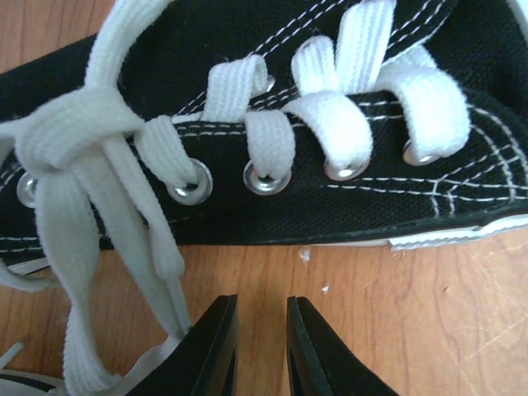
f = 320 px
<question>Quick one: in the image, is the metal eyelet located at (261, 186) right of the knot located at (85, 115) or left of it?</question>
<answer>right</answer>
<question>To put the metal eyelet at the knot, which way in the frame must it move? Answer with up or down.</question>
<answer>up</answer>
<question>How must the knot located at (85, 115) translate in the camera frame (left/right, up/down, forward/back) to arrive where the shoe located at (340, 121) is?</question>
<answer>right: 0.045 m, down: 0.000 m and forward: 0.004 m</answer>
